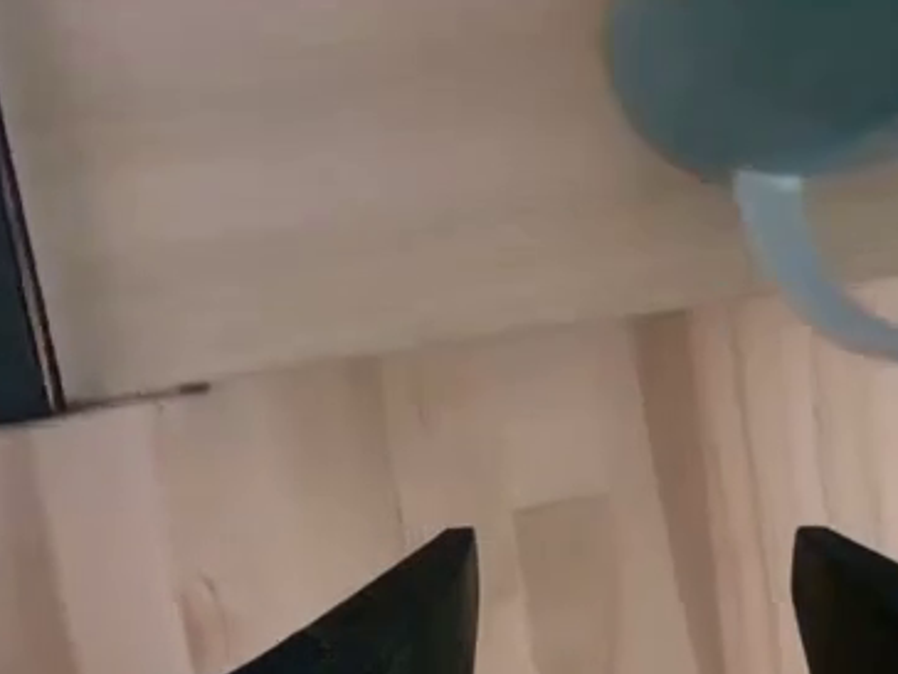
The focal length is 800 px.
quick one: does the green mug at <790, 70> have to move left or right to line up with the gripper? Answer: left
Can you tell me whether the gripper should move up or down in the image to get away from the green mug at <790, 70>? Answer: down
